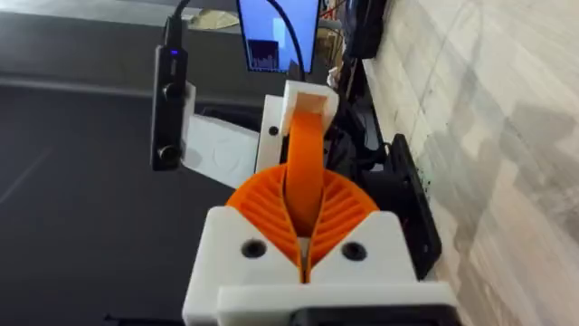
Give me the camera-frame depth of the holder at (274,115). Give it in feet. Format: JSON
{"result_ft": 0.9}
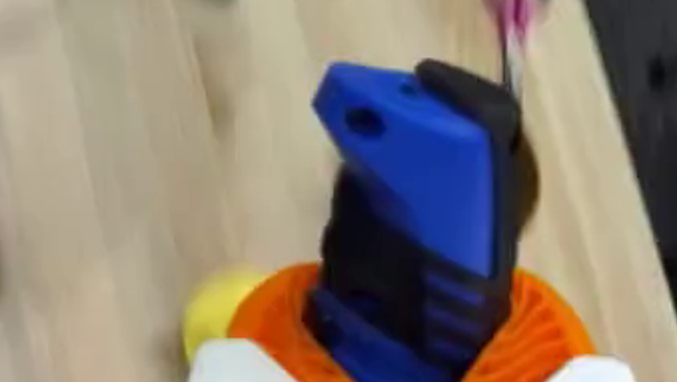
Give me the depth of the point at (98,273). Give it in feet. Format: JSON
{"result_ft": 1.6}
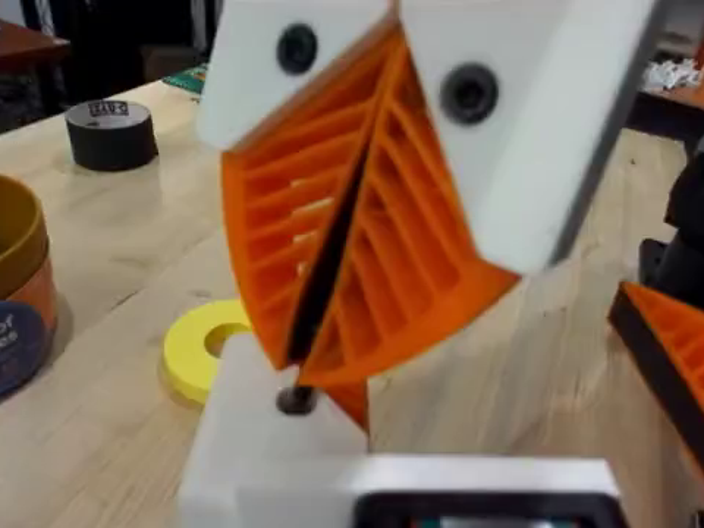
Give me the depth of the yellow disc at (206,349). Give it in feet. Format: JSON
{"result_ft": 1.2}
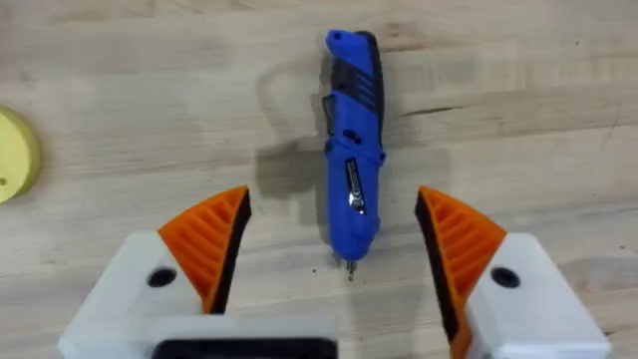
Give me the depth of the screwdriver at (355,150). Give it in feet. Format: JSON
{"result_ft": 1.0}
